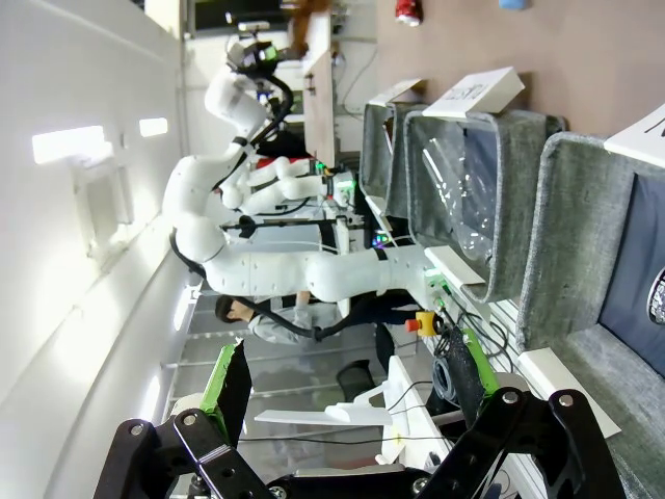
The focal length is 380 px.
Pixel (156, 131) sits 4.04 metres from the camera.
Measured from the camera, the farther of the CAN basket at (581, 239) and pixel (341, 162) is pixel (341, 162).
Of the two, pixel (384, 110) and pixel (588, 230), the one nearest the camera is pixel (588, 230).
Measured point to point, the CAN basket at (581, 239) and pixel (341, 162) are 1.93 metres apart.
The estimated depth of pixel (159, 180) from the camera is 4.10 metres.
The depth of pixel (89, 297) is 2.33 metres.
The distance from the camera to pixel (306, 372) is 4.25 metres.
